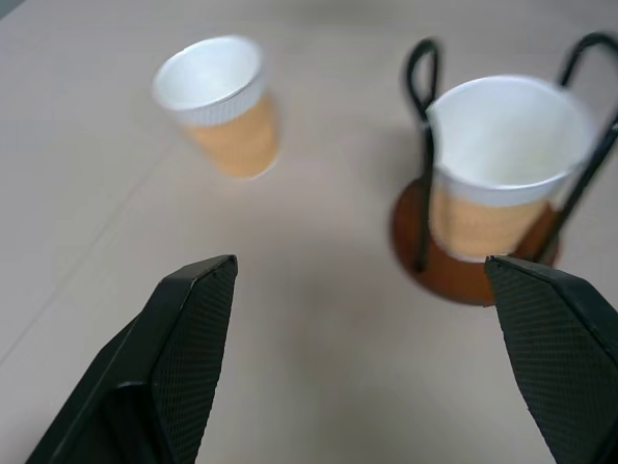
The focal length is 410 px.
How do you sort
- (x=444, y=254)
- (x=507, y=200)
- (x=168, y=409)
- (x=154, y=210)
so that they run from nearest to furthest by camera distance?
(x=168, y=409) → (x=507, y=200) → (x=444, y=254) → (x=154, y=210)

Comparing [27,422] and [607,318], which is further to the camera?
[27,422]

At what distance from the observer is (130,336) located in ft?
0.212

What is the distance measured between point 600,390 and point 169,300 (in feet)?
0.234

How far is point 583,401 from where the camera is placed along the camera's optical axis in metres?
0.065

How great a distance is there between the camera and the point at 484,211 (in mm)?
205

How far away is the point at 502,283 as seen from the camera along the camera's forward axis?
0.095 metres

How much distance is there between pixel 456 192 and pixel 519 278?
4.84 inches

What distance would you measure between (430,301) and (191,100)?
22.1cm

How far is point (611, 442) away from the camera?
60mm

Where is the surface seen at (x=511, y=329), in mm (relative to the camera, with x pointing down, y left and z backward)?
(22, -46, -91)

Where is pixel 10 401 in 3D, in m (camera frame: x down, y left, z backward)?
(0.114, 0.200, -0.273)

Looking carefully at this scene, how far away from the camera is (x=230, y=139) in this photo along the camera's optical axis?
0.292 metres

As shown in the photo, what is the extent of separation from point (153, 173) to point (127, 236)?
0.207ft

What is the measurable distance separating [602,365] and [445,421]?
0.158m

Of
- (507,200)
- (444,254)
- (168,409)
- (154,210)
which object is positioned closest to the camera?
(168,409)

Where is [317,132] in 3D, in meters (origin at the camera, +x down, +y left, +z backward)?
(-0.084, -0.007, -0.348)

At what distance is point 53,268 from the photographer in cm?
32.6

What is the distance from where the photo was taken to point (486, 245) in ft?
0.758

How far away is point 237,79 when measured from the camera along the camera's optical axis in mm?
309

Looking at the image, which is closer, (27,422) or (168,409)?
(168,409)

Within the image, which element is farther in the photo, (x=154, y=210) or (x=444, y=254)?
(x=154, y=210)

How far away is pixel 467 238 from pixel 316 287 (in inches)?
3.91
